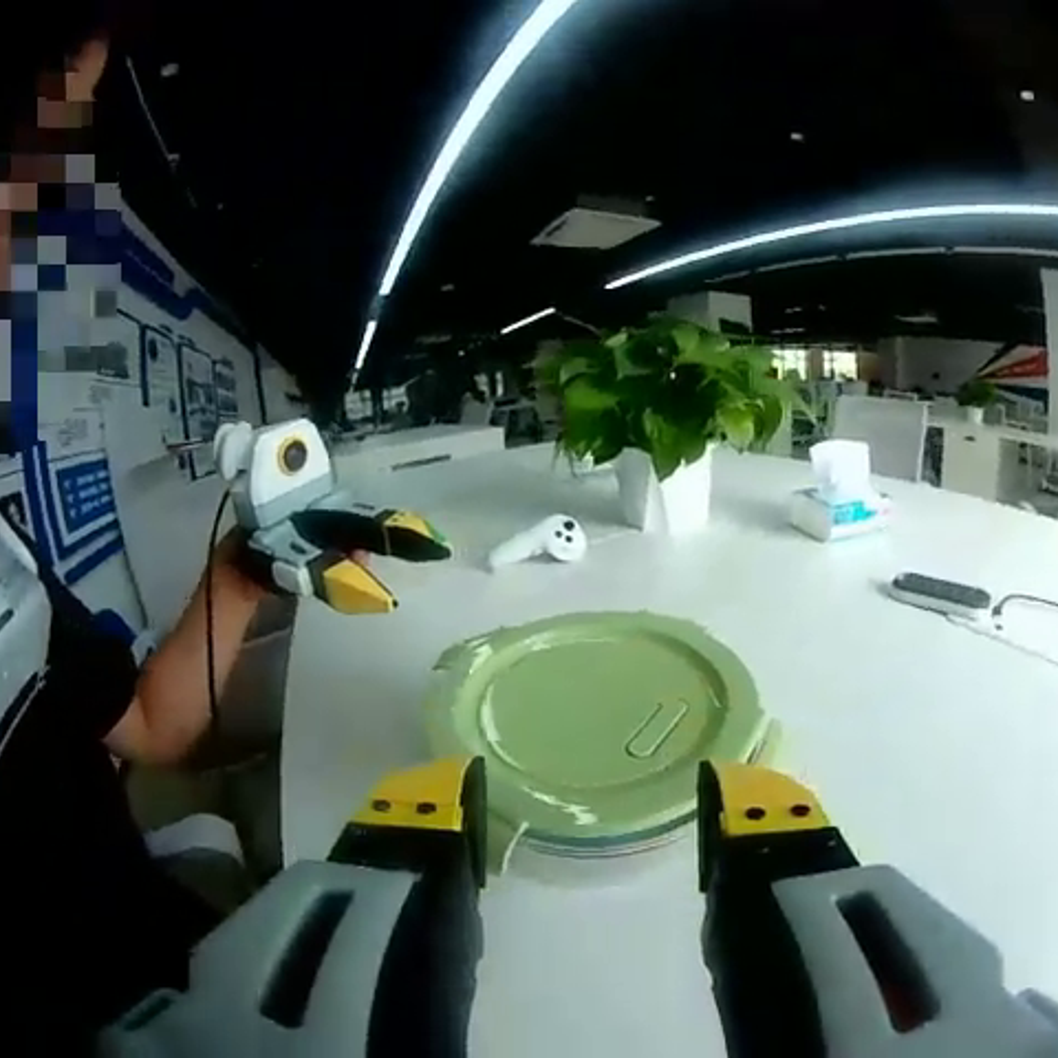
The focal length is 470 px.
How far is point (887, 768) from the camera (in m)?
0.228
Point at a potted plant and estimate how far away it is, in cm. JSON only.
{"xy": [671, 408], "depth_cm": 57.3}
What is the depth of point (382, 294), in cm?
471.9
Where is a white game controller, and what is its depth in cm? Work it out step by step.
Location: (538, 541)
Edges: (499, 544), (585, 536)
Apparent size = √((585 - 499)² + (544 - 536)²) = 86 px
True size ≈ 11.2 cm
Distance = focal length × true size / apparent size = 470 × 11.2 / 86 = 61.2 cm
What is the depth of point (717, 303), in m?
5.523
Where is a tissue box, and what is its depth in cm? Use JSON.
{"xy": [836, 497], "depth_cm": 59.6}
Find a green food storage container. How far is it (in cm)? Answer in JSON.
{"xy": [598, 728], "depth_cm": 21.0}
